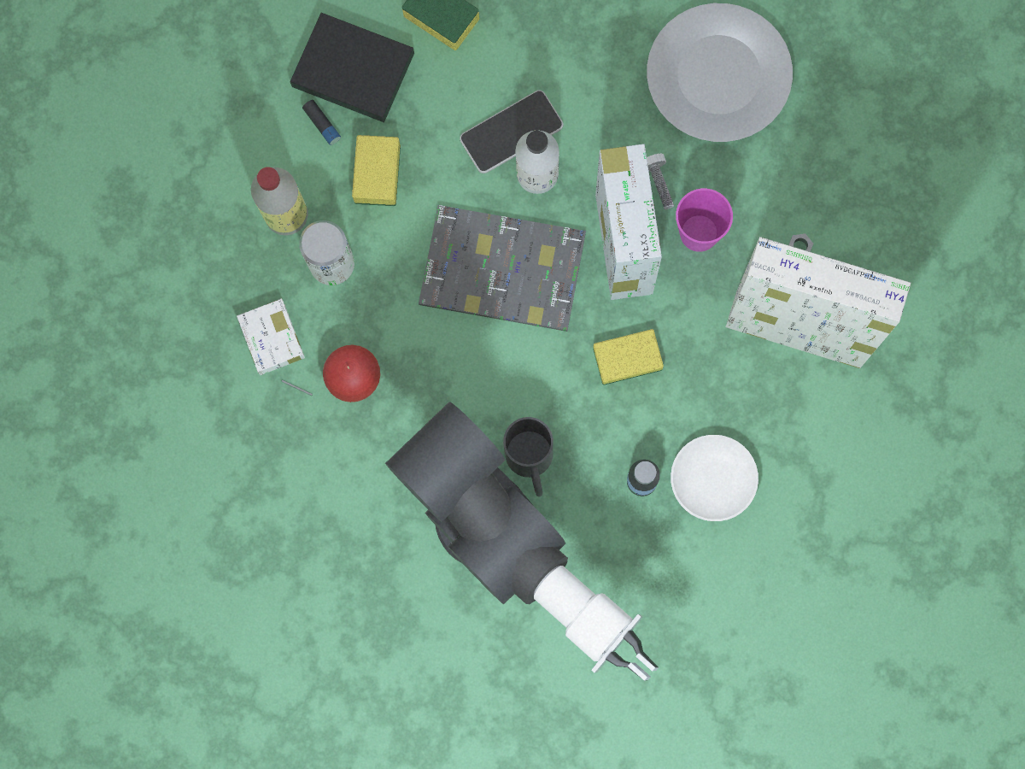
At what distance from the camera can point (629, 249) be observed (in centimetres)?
251.8

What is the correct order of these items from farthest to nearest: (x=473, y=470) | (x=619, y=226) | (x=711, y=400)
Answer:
(x=711, y=400) → (x=619, y=226) → (x=473, y=470)

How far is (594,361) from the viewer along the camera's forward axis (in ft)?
8.912

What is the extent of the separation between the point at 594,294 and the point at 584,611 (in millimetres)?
572

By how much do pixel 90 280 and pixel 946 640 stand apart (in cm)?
132.9

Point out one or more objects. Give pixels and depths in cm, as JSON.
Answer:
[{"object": "box", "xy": [628, 221], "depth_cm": 252.4}, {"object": "can", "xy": [326, 252], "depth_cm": 262.7}]

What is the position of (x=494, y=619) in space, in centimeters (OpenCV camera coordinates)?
(-2.6, 33.1, 265.1)

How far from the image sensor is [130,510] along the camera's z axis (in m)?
2.689

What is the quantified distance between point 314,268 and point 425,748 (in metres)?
0.688

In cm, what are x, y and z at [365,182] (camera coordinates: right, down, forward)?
(-21.3, -29.3, 273.4)

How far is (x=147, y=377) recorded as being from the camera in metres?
2.724

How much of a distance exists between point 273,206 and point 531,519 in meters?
0.609

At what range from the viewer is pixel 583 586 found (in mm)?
2362

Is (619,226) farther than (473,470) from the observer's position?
Yes

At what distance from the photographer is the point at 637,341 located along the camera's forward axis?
2.694 metres

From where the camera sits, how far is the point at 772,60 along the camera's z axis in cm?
278.3

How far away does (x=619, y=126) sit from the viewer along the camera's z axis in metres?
2.780

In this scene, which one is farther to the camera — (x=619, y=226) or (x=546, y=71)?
(x=546, y=71)
